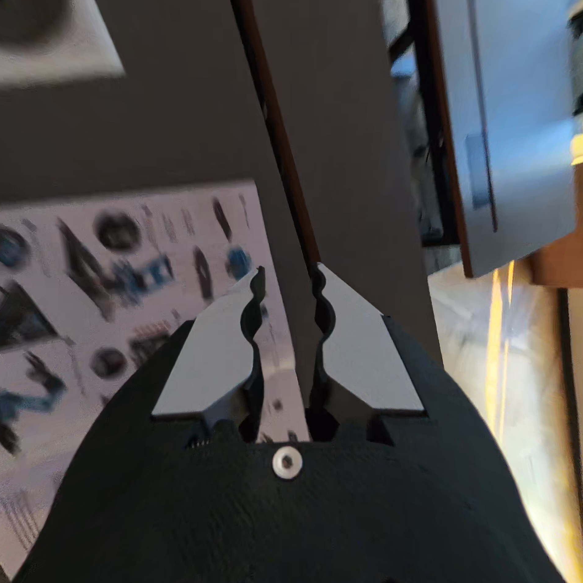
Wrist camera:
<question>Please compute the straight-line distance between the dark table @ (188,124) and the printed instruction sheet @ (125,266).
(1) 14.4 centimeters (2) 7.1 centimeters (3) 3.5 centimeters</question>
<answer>1</answer>
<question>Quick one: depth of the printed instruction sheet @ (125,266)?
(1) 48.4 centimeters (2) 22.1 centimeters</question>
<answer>2</answer>
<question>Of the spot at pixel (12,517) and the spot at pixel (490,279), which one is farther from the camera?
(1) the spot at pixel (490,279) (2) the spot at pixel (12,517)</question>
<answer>1</answer>
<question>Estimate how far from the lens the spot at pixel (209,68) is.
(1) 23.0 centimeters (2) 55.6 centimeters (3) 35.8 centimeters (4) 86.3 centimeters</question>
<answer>1</answer>
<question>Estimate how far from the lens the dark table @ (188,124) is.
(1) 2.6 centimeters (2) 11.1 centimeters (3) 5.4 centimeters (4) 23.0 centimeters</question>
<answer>4</answer>
